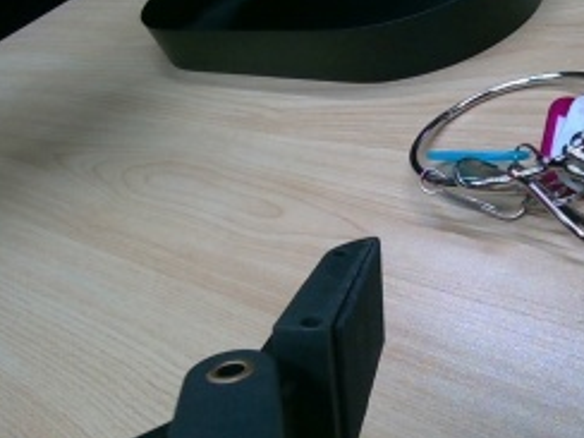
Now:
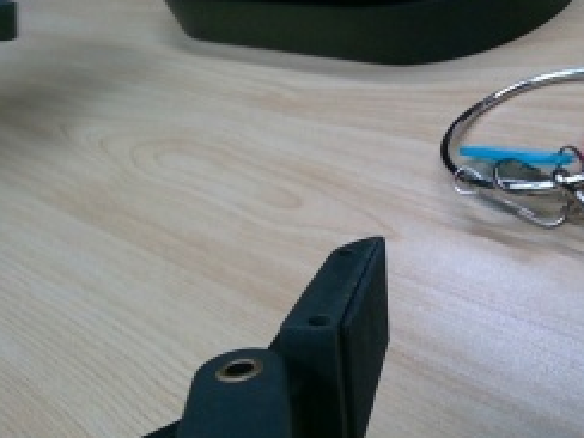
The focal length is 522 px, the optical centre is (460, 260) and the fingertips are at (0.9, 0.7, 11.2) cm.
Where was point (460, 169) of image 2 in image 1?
[425, 170]
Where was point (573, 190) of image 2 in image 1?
[527, 182]
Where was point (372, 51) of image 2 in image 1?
[347, 70]
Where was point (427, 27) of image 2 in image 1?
[396, 45]
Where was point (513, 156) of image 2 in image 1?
[472, 156]
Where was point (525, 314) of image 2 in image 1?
[489, 299]
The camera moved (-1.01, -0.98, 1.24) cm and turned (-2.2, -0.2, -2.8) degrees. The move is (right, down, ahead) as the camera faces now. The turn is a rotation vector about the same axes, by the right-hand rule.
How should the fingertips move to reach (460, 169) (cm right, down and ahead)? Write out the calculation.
Same point in image 1: (425, 170)
Lens distortion: small
With the camera's turn undone = (425, 170) rotated by (2.2, 0.2, 2.8) degrees = (432, 148)
Parallax in x = 432 − 460 = -28 px
Pixels from centre = 432 − 460 = -28 px
Depth = (focal length × move right − pixels from centre × move ahead) / parallax = (522 × (-1.01) − (-28) × 1.24) / (-28) = (-527.22 − (-34.72)) / (-28) = -492.5 / (-28) = 17.6 cm
Right of the camera = (x − centre x) × depth / focal length = (460 − 460) × 17.6 / 522 = 0.0 cm
Down from the camera = (y − centre y) × depth / focal length = (169 − 260) × 17.6 / 522 = -3.1 cm
Offset = (right, down, depth) − fingertips = (0.0, -3.1, 17.6) − (0.9, 0.7, 11.2) = (-0.9, -3.8, 6.4) cm
Between the fingers? no
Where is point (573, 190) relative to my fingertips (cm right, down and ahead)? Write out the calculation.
Same point in image 1: (527, 182)
Lens distortion: small
With the camera's turn undone = (527, 182) rotated by (2.2, 0.2, 2.8) degrees = (534, 165)
Parallax in x = 534 − 573 = -39 px
Pixels from centre = 534 − 460 = 74 px
Depth = (focal length × move right − pixels from centre × move ahead) / parallax = (522 × (-1.01) − 74 × 1.24) / (-39) = (-527.22 − 91.76) / (-39) = -618.98 / (-39) = 15.9 cm
Right of the camera = (x − centre x) × depth / focal length = (573 − 460) × 15.9 / 522 = 3.4 cm
Down from the camera = (y − centre y) × depth / focal length = (190 − 260) × 15.9 / 522 = -2.1 cm
Offset = (right, down, depth) − fingertips = (3.4, -2.1, 15.9) − (0.9, 0.7, 11.2) = (2.5, -2.8, 4.7) cm
Between the fingers? no
